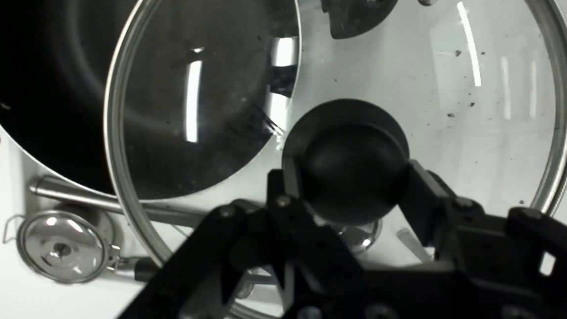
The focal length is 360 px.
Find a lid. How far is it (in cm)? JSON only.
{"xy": [61, 247], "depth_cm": 45.0}
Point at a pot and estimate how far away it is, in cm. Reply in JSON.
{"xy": [46, 35], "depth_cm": 35.9}
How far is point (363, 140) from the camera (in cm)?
15.8
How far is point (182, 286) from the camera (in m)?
0.088
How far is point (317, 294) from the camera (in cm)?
8.5
